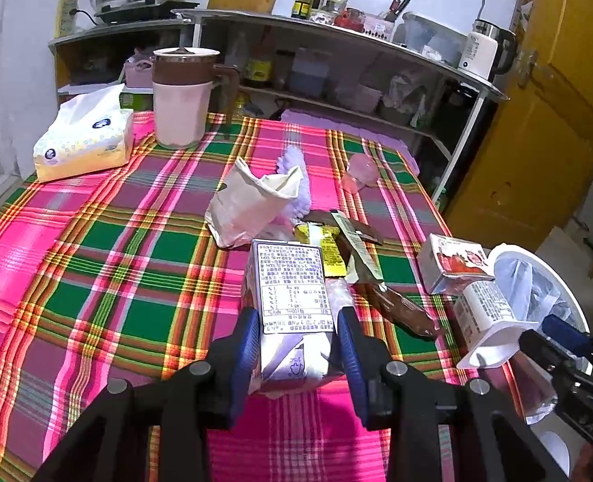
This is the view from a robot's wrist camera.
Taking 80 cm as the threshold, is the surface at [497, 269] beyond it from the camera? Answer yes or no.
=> No
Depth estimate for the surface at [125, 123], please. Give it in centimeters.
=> 28.2 cm
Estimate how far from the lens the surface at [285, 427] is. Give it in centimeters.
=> 14.4 cm
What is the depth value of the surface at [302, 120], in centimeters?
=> 105.1 cm
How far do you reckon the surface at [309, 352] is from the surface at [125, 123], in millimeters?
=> 337 mm
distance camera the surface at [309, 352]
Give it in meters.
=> 0.110 m
